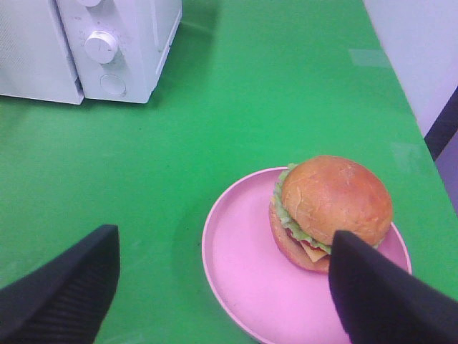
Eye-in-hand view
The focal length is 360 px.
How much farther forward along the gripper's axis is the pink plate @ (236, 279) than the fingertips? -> 19.4 centimeters
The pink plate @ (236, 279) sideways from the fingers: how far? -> 1.1 centimeters to the right
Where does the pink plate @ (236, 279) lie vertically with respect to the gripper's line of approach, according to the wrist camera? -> 17.1 centimeters down
